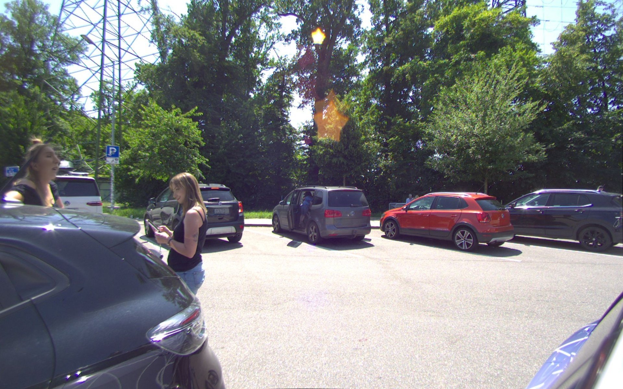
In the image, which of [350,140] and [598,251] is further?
[350,140]

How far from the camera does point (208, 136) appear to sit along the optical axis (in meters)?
27.3

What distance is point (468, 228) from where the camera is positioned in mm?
8213

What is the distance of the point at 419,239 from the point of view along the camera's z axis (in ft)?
32.9

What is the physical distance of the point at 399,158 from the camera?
2588cm

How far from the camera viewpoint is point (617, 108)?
22542 millimetres

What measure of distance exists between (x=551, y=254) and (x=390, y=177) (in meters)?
18.3

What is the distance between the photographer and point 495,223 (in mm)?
8066

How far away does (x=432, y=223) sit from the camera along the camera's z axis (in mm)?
9101

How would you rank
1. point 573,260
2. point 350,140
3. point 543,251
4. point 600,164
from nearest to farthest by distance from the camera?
1. point 573,260
2. point 543,251
3. point 350,140
4. point 600,164

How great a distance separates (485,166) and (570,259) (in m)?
12.0

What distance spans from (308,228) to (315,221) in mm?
488

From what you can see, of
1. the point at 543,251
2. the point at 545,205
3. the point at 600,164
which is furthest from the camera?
the point at 600,164

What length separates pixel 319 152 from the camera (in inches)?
725

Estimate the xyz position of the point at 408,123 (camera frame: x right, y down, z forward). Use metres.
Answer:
(7.74, -4.94, 24.67)

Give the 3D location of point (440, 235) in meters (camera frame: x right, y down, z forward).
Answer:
(3.67, 1.19, 8.85)

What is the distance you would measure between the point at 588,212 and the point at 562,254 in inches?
68.8

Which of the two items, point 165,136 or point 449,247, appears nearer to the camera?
point 449,247

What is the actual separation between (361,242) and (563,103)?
19572 mm

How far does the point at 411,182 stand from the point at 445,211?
16.9 m

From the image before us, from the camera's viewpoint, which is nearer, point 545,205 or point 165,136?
point 545,205

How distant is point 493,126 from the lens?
52.4 ft

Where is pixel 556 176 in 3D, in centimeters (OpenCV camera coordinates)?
(1806, -101, 2331)
